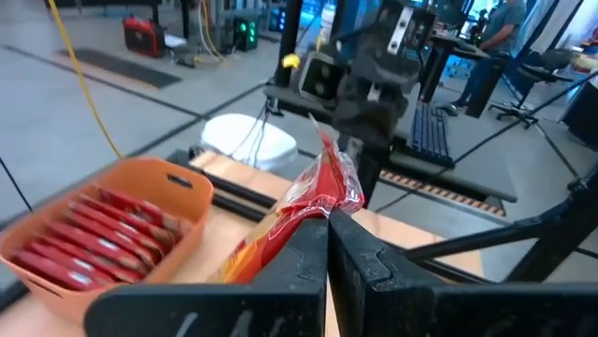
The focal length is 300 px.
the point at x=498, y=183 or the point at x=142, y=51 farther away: The point at x=142, y=51.
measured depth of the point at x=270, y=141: 4.4 ft.
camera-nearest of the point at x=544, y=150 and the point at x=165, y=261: The point at x=165, y=261.
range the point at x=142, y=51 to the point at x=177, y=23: 3.0 ft.
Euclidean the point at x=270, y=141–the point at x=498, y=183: 2.9 ft.
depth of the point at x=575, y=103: 13.5 ft.
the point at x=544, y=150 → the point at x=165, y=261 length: 14.6 ft.
